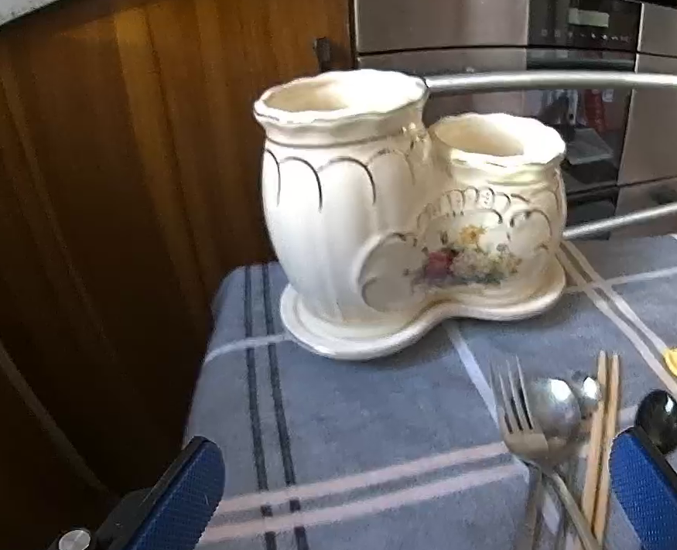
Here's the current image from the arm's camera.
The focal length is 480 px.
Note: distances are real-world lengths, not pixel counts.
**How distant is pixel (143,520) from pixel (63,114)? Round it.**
Straight line: 0.43 metres.

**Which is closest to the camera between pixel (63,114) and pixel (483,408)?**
That's pixel (483,408).

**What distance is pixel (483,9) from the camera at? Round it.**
The camera is 0.44 metres from pixel (483,9).

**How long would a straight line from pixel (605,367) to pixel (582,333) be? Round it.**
Around 0.03 metres.

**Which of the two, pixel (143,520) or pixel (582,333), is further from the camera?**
pixel (582,333)

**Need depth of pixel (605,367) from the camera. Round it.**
Roughly 0.25 metres.

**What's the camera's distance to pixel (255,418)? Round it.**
About 0.26 metres from the camera.

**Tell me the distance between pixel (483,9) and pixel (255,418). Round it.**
The distance is about 0.45 metres.

